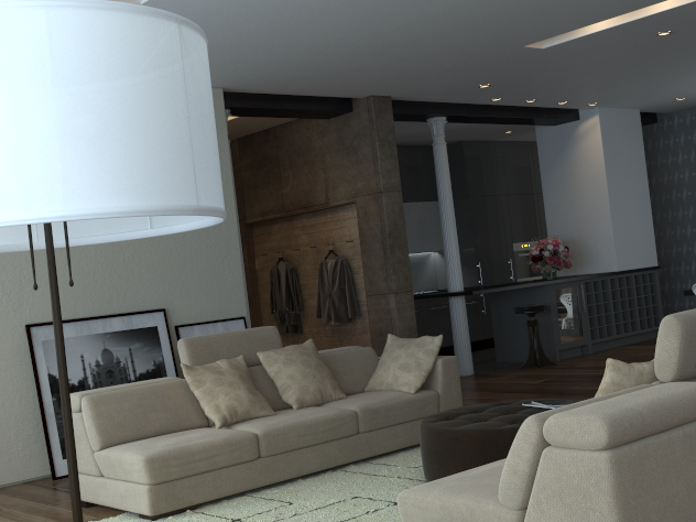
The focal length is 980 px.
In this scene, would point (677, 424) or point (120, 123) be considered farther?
point (677, 424)

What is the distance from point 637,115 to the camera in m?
12.8

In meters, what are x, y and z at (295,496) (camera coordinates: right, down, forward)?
(-0.30, 1.34, 5.55)

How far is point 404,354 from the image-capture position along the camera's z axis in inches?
273

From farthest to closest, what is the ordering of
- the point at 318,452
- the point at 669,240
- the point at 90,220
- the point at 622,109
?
the point at 669,240
the point at 622,109
the point at 318,452
the point at 90,220

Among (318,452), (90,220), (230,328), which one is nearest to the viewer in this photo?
(90,220)

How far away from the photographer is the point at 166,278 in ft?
26.2

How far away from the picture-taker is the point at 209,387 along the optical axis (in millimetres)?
6107

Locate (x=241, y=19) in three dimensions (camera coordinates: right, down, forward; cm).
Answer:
(-70, -160, 644)

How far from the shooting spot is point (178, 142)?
5.68 feet

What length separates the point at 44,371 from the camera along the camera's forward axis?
7145mm

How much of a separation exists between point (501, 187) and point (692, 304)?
3107mm

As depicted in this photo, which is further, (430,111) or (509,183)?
(509,183)

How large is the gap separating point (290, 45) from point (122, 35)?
228 inches

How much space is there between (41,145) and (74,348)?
604 cm

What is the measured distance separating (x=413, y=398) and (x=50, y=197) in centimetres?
526

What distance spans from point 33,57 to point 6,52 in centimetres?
4

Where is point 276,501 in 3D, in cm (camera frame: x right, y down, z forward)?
(-40, 134, 545)

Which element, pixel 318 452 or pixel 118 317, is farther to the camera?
pixel 118 317

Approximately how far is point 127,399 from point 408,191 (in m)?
8.32

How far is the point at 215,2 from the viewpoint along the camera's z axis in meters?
6.00

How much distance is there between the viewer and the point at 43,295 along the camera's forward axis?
7.27m

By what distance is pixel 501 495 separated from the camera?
134 inches
